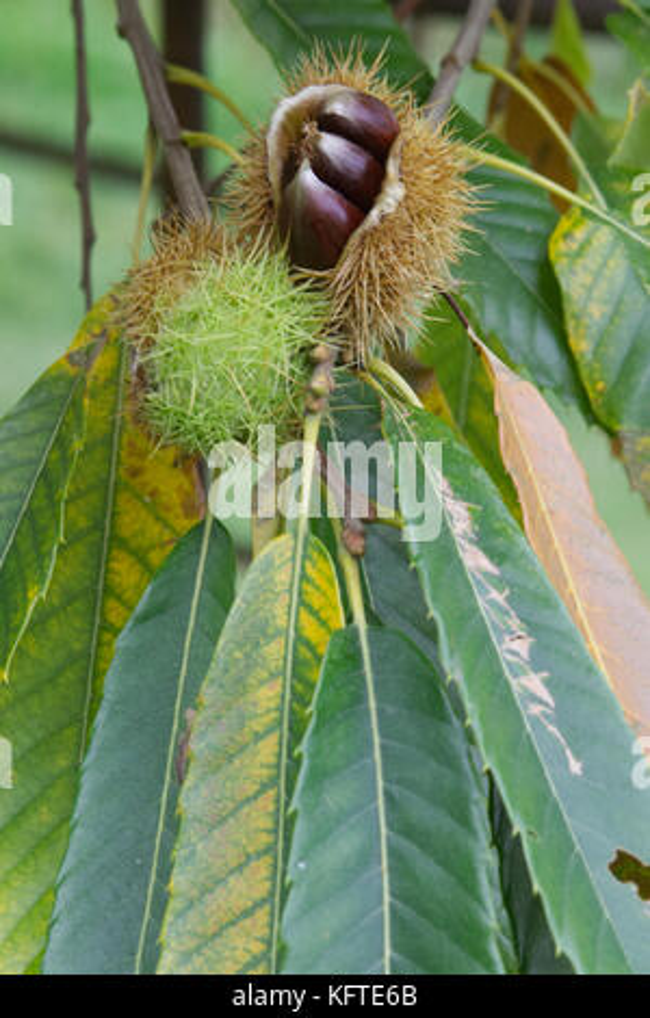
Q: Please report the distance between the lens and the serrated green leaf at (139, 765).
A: 46.5 centimetres
